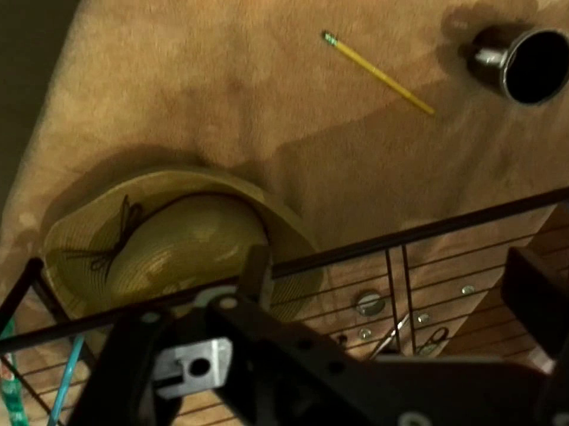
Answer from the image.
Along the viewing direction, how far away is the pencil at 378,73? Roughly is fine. 45cm
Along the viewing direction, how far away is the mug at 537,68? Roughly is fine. 41cm
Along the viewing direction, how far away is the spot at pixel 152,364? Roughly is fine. 9cm
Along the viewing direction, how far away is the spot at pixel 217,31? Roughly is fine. 41cm
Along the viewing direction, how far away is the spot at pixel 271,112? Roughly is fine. 46cm
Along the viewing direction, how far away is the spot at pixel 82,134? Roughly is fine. 45cm
